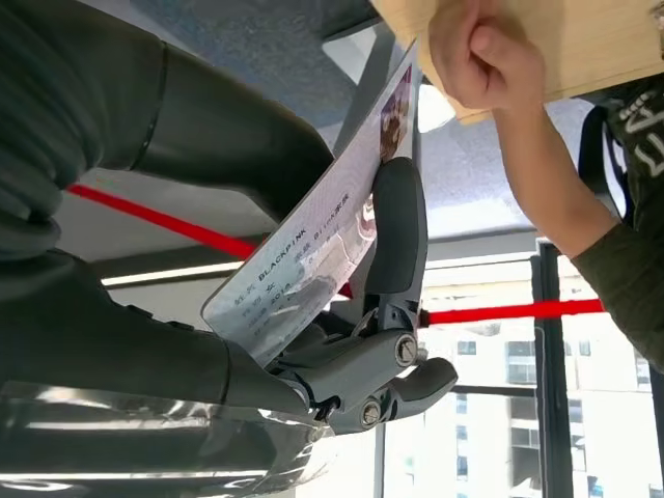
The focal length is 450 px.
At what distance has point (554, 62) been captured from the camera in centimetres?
42.3

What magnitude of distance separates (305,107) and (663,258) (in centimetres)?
150.1

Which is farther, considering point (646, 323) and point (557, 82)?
point (646, 323)

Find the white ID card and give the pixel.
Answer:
(315,244)

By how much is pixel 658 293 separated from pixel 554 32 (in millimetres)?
389

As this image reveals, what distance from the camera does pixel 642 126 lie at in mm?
617

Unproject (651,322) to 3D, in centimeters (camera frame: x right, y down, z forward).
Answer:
(43.0, 9.9, 56.4)

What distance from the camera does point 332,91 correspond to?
1723 millimetres

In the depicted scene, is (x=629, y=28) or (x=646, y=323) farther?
(x=646, y=323)

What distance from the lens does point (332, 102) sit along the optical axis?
1.78 m

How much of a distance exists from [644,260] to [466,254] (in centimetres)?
283.9

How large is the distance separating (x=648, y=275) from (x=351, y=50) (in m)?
1.19

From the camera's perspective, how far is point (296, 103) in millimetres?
1816

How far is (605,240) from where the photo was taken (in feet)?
1.85

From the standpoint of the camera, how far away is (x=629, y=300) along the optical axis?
57.3 centimetres

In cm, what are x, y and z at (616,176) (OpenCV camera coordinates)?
(52.9, -13.4, 78.5)

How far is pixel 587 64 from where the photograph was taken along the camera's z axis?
420 millimetres
